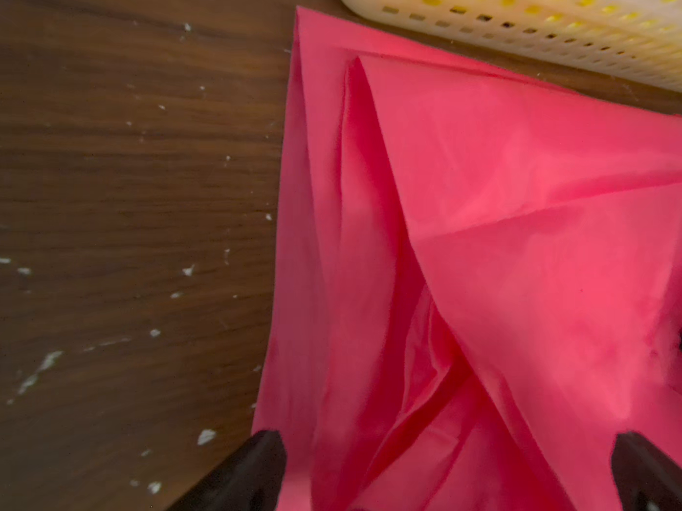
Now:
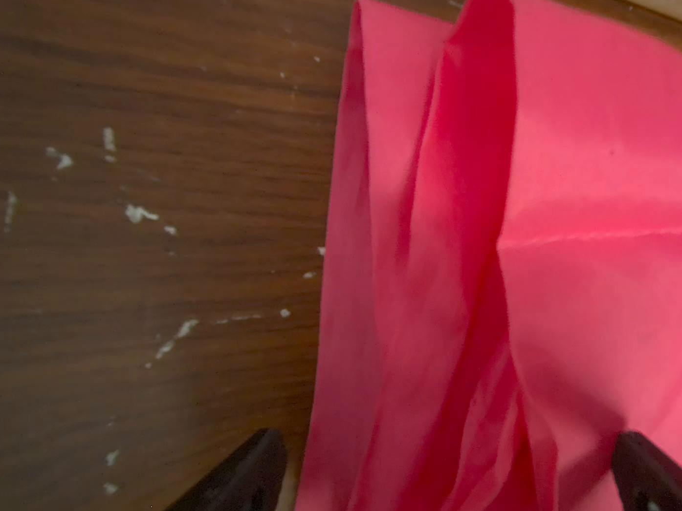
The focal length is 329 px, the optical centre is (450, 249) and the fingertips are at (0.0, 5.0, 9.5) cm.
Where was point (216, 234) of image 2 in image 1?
[75, 269]
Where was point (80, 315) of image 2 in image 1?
out of view
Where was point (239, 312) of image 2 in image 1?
[106, 338]
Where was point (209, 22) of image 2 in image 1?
[48, 85]
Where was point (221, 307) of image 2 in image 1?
[85, 336]
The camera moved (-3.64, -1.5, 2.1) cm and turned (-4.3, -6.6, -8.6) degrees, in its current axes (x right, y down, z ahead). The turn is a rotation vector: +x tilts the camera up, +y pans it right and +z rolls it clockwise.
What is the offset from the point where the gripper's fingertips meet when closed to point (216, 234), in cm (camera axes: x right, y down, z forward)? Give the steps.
Match in image 1: (75, 269)
Lens distortion: small
With the camera's turn undone = (75, 269) rotated by (4.3, 6.6, 8.6) degrees = (154, 196)
Shift in x = 154 - 216 = -62 px
Pixels from centre = 154 - 450 = -296 px
Depth = (focal length · move right - pixels from centre · move ahead) / shift = (329 · (-3.64) - (-296) · 2.1) / (-62) = (-1197.56 - (-621.6)) / (-62) = -575.96 / (-62) = 9.3 cm
Right of the camera = (x - centre x) · depth / focal length = (216 - 450) · 9.3 / 329 = -6.6 cm
Down from the camera = (y - centre y) · depth / focal length = (234 - 249) · 9.3 / 329 = -0.4 cm
Offset = (right, down, depth) - fingertips = (-6.6, -0.4, 9.3) - (0.0, 5.0, 9.5) = (-6.6, -5.4, -0.2) cm
Would the fingertips close on that exact spot? no
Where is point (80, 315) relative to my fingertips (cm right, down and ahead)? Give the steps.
Match in image 1: out of view, so can't triangulate
Depth by eye ≈ 8.3 cm
Right of the camera ≈ -9.4 cm
Down from the camera ≈ 1.5 cm
Offset = (right, down, depth) - fingertips = (-9.4, 1.5, 8.3) - (0.0, 5.0, 9.5) = (-9.4, -3.5, -1.2) cm
Would the fingertips close on that exact spot? no
